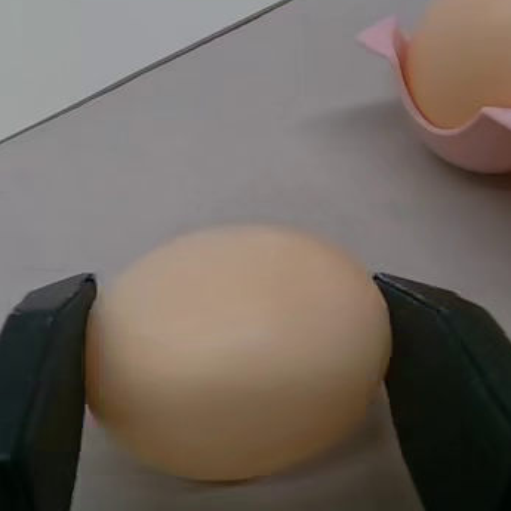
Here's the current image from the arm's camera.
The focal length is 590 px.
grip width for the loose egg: 0.046 m.
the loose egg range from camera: 0.080 m.
